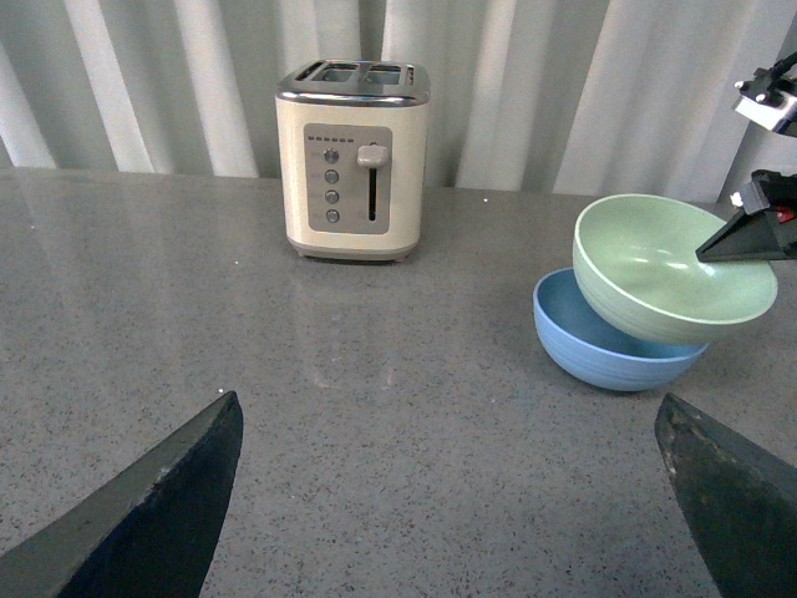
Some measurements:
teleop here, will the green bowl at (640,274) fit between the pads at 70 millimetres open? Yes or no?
no

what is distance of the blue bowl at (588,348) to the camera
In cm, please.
34.8

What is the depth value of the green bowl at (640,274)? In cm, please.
42.9

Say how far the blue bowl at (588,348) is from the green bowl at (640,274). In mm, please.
125

